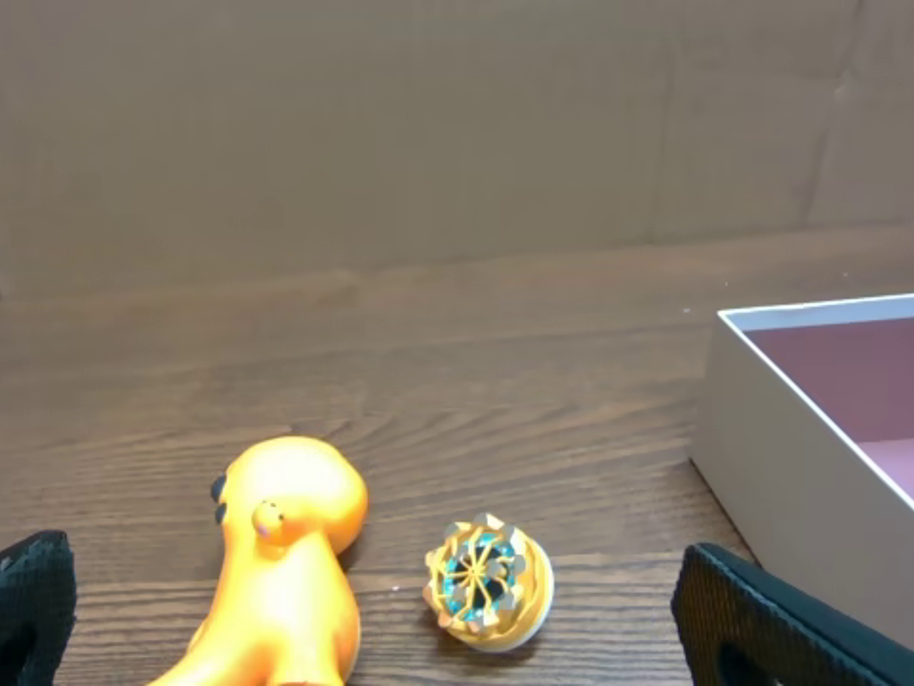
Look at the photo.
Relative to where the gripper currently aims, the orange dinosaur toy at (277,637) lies 33 millimeters to the left and 103 millimeters down.
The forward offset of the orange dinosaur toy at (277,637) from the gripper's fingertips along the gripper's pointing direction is 69 millimeters.
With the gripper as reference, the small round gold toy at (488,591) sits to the right.
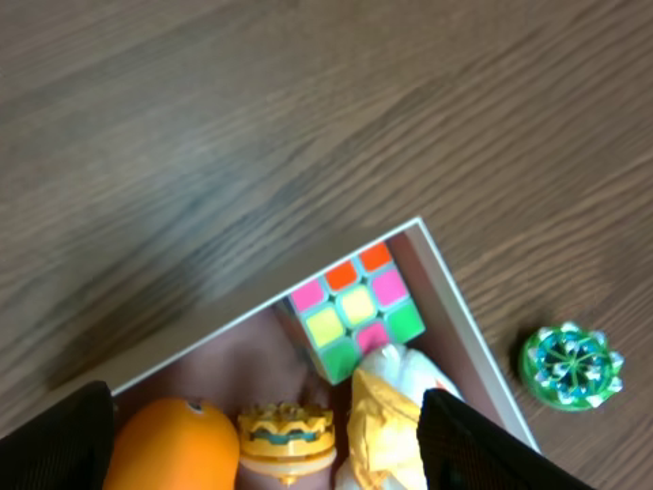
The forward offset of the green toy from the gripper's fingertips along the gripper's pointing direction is 138 millimeters.
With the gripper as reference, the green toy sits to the right.
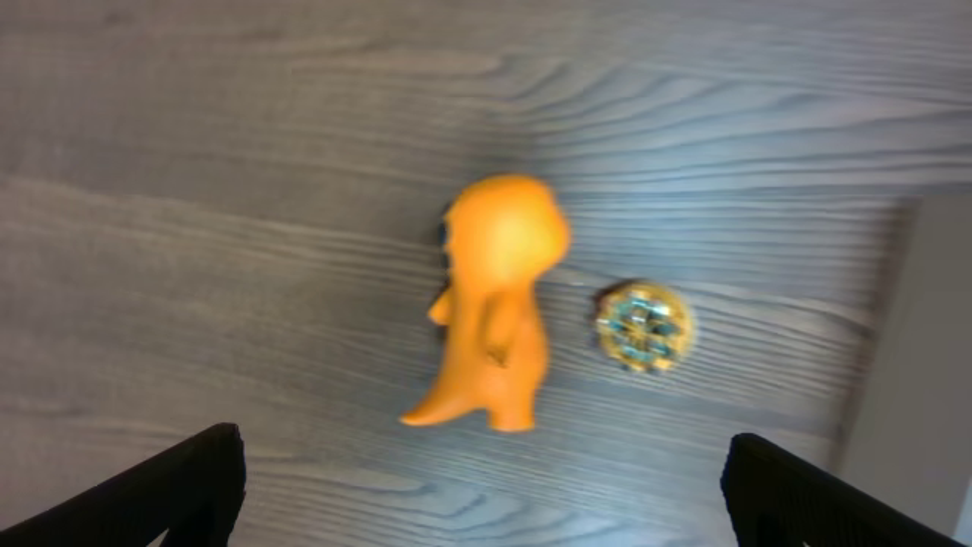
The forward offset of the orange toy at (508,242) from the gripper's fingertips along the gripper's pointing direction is 165 millimeters.
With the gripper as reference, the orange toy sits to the right.
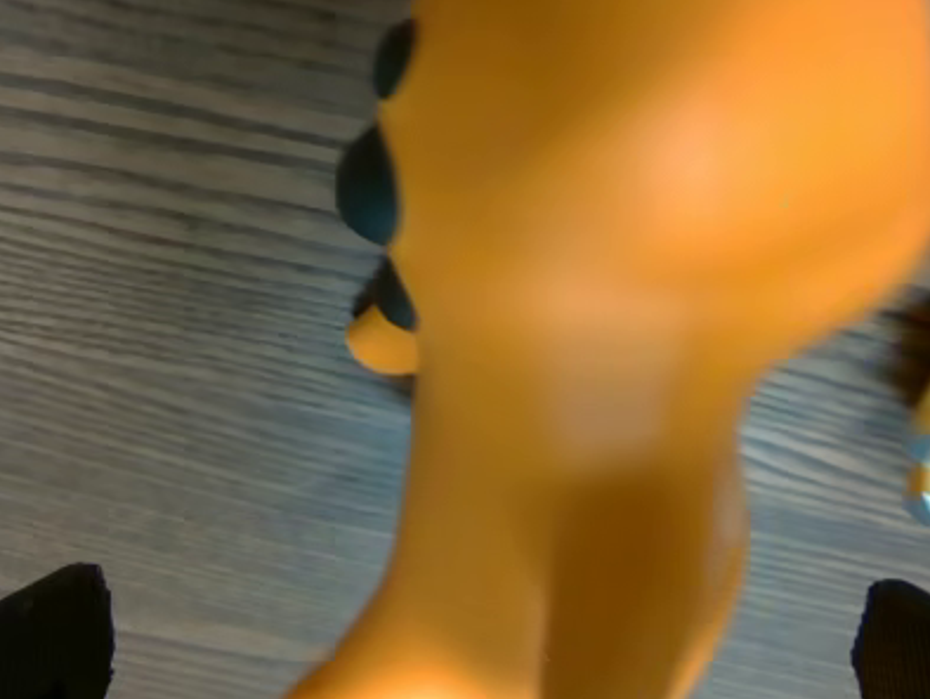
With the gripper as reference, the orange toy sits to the right.
